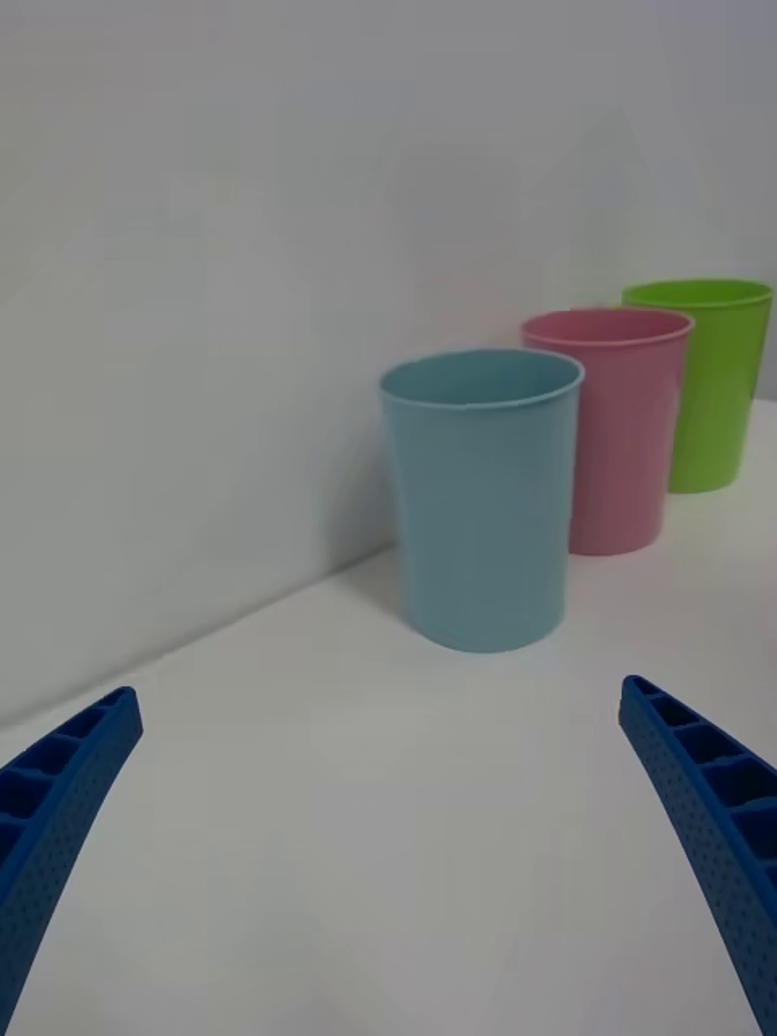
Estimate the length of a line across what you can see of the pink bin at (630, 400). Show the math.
Real size ≈ 26.7 cm
Edge pixels: (607, 309), (607, 554)
Apparent size = 554 − 309 = 245 px
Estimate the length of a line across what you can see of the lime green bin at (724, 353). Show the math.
Real size ≈ 27.1 cm
Edge pixels: (697, 280), (697, 491)
Apparent size = 491 − 280 = 211 px
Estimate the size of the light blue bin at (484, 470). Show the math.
Real size ≈ 26.9 cm
Edge pixels: (482, 350), (482, 651)
Apparent size = 651 − 350 = 301 px
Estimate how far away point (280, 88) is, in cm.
48.9
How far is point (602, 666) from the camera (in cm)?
51.9
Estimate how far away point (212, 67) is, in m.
0.457
